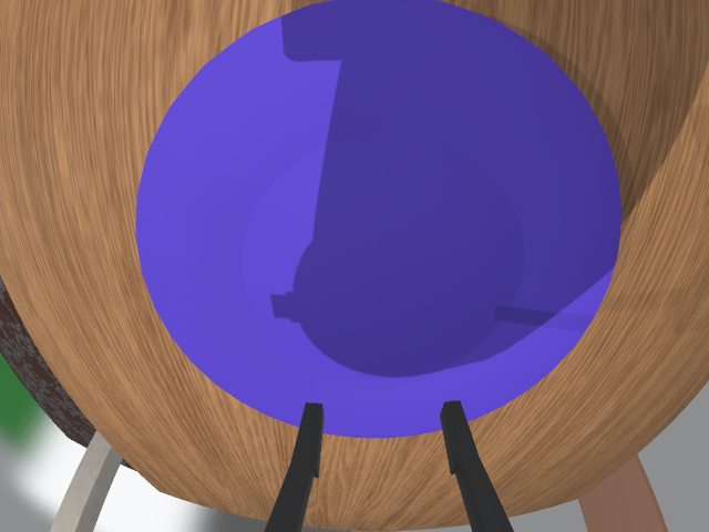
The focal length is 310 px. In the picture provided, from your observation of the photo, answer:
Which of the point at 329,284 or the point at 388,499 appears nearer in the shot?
the point at 329,284

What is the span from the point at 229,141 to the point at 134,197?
0.07 m

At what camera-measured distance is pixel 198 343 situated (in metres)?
0.17

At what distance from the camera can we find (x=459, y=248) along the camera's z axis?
14.5 cm

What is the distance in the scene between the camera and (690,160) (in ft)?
0.36

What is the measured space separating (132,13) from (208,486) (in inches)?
21.86

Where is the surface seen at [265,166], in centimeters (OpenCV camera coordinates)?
(-3.8, -4.2, 12.5)

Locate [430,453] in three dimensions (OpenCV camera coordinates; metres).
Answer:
(0.075, 0.185, 0.263)

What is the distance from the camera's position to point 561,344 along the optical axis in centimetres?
16.2

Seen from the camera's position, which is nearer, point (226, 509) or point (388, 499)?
point (388, 499)

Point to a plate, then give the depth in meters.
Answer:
(378,216), 0.138 meters

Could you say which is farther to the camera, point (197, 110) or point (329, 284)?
point (329, 284)

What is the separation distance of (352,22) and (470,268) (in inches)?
4.83

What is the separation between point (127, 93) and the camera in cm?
10.9

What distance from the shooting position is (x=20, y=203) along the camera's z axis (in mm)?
136

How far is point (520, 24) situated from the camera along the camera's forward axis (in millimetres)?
93

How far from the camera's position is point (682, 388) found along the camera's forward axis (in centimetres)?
24.8

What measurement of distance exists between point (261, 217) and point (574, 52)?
169 millimetres
